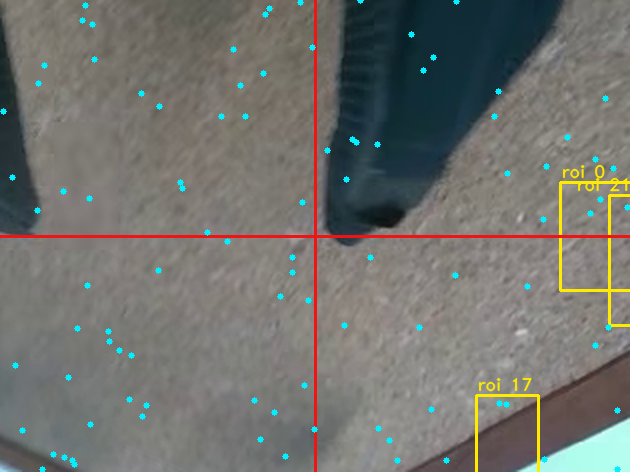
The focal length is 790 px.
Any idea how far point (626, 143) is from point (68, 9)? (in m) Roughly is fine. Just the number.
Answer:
0.11
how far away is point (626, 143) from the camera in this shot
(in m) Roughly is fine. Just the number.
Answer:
0.15
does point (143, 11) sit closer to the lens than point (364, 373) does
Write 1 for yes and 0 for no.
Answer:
1
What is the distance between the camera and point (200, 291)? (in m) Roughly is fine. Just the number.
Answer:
0.20
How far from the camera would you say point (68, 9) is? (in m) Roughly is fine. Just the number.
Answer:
0.15
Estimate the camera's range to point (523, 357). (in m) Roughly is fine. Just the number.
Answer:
0.19
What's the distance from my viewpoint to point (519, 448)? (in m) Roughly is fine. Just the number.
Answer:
0.22
